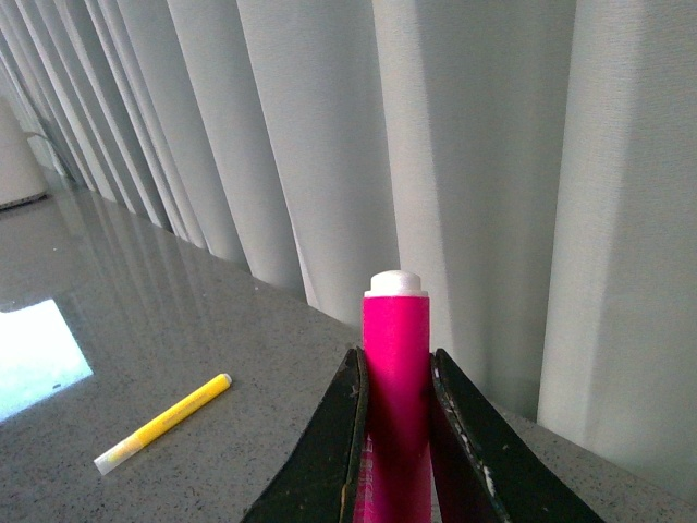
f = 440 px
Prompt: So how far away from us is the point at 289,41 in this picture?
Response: 0.377 meters

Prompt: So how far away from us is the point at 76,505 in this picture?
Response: 0.348 meters

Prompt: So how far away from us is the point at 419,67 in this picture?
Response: 0.293 meters

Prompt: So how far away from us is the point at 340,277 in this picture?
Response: 0.505 meters

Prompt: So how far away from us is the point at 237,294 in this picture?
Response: 0.625 meters

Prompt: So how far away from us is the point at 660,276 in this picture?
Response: 0.252 meters

